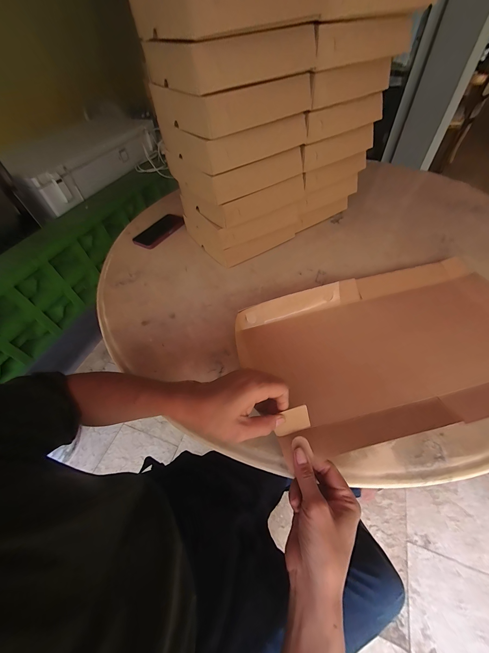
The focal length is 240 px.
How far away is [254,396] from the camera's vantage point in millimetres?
280

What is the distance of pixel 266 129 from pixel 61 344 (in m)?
1.601

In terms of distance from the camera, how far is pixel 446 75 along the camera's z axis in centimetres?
117.1

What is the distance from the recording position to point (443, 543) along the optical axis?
0.804m

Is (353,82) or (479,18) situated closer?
(353,82)

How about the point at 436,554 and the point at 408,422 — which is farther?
the point at 436,554

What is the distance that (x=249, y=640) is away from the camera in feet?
1.131

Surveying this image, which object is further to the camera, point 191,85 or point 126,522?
point 191,85

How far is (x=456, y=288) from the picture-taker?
1.722ft

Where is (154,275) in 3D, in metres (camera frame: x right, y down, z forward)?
(-0.231, -0.132, 0.611)

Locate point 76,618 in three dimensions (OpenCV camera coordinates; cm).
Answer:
(-13.6, 23.5, 19.1)

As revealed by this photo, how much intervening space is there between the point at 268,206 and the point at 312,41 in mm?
259

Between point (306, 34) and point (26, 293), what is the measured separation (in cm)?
155.1

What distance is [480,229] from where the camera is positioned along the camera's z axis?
2.111 feet

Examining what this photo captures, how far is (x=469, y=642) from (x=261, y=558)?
2.688 ft

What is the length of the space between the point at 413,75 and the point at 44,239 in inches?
84.56

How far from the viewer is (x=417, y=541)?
0.818 metres

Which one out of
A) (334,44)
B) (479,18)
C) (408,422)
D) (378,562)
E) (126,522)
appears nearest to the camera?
(126,522)

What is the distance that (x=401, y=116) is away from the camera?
134.9 centimetres

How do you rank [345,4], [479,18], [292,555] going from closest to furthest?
[292,555]
[345,4]
[479,18]

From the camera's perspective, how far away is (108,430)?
1139 millimetres

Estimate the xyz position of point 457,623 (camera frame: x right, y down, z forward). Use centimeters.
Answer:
(63.9, 89.1, 71.2)

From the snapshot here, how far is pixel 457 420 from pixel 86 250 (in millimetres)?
1733
